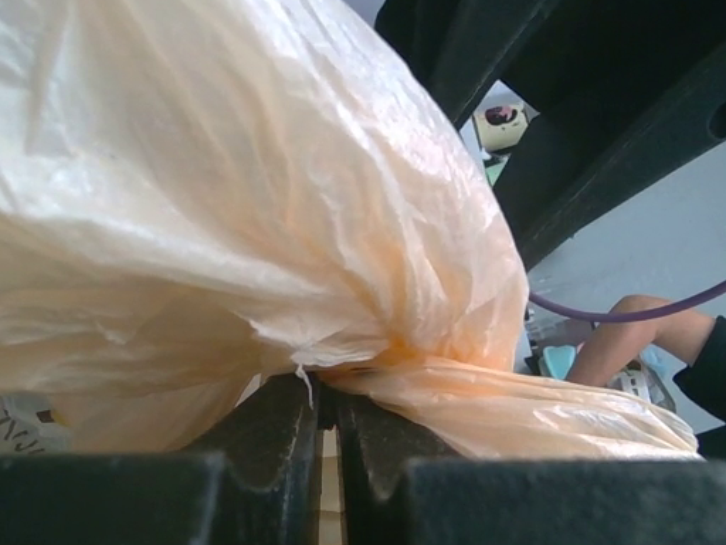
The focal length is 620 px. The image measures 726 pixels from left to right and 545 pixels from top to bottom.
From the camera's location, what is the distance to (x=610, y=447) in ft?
0.327

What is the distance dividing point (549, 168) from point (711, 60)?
0.039 m

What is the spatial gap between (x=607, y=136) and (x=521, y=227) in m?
0.026

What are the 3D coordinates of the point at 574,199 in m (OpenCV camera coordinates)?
(0.046, -0.016, 0.136)

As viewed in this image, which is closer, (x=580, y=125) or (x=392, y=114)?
(x=392, y=114)

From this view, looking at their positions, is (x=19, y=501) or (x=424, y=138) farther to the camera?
(x=424, y=138)

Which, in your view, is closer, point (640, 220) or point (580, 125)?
point (580, 125)

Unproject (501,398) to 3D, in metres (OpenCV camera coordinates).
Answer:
(0.023, 0.021, 0.103)

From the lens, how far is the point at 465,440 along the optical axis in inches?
3.83

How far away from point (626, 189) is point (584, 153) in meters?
0.012

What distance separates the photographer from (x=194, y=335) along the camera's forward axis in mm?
112

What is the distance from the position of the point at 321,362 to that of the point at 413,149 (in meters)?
0.042

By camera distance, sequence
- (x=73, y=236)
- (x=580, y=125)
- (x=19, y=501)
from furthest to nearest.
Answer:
1. (x=580, y=125)
2. (x=73, y=236)
3. (x=19, y=501)

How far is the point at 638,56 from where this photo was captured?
14.2cm

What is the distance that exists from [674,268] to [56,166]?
9.994 feet

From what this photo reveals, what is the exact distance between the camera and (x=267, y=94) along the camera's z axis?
0.092 metres

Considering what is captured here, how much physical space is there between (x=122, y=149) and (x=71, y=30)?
0.74 inches

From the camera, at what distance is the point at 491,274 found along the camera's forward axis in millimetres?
110

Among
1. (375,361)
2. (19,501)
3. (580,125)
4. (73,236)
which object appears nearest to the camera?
(19,501)

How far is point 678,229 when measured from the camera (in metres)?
2.843

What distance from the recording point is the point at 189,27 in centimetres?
8.9

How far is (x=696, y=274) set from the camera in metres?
2.753

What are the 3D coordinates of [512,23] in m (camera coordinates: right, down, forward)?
(0.029, -0.049, 0.121)
